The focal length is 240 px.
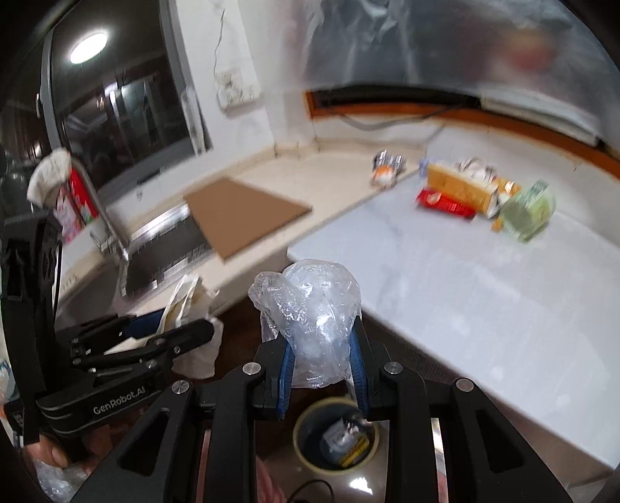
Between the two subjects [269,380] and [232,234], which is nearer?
[269,380]

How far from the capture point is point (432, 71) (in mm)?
304

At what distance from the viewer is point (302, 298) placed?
0.116 m

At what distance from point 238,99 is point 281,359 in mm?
871

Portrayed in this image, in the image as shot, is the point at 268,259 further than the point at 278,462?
No

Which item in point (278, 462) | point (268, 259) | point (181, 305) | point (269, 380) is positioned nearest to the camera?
point (269, 380)

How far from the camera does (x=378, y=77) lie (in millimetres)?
382

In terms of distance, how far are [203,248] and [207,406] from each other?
1.259ft

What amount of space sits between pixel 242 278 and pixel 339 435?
0.670 metres

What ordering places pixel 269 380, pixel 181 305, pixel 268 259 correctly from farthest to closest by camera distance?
pixel 268 259 → pixel 181 305 → pixel 269 380

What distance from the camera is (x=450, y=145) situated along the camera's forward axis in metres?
0.418

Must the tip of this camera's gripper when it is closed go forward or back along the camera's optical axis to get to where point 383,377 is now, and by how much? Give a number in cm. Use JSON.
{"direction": "back", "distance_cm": 5.7}

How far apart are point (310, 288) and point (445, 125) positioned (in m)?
0.494

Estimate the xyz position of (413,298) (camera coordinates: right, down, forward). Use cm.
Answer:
(9.4, 3.6, 22.7)

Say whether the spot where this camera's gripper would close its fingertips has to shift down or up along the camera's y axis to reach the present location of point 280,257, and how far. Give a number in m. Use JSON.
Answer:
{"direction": "up", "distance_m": 0.043}

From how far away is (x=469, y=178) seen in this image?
30.6cm

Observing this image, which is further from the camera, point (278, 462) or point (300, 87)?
point (278, 462)

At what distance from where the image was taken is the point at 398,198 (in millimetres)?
388

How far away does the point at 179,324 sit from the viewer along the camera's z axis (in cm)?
16.5

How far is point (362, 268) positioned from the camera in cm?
27.4

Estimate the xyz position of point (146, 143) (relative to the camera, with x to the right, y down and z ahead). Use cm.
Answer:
(-61.6, -42.3, 60.2)

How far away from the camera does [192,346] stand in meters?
0.135

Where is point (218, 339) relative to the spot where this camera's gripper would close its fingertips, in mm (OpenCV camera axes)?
(-79, 23, 37)

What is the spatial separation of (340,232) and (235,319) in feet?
0.670

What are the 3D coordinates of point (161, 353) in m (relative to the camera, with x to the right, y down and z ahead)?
(-0.092, 0.053, 0.109)

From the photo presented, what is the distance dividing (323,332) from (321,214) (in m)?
0.304

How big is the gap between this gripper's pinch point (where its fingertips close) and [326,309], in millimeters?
21
